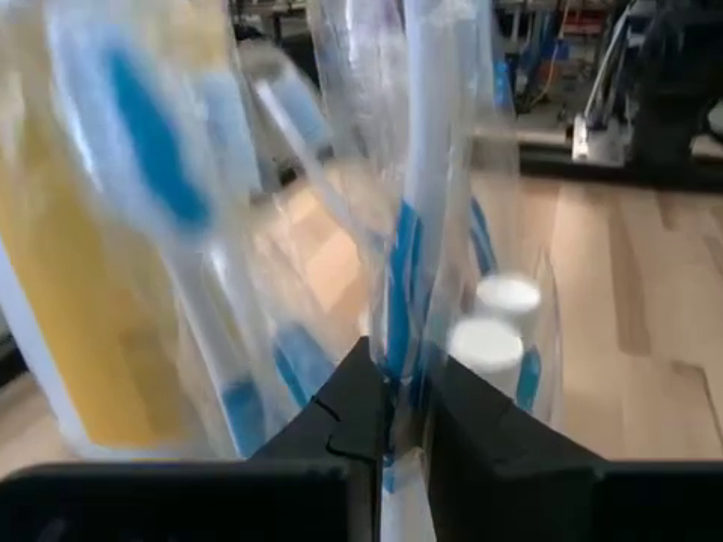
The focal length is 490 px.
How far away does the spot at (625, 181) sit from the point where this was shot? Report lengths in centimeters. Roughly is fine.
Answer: 54 centimeters.
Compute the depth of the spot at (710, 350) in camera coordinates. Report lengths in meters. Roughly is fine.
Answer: 0.32 meters.
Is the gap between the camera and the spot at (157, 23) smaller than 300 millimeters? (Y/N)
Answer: Y.
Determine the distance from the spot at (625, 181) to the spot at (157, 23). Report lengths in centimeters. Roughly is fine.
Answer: 53 centimeters.
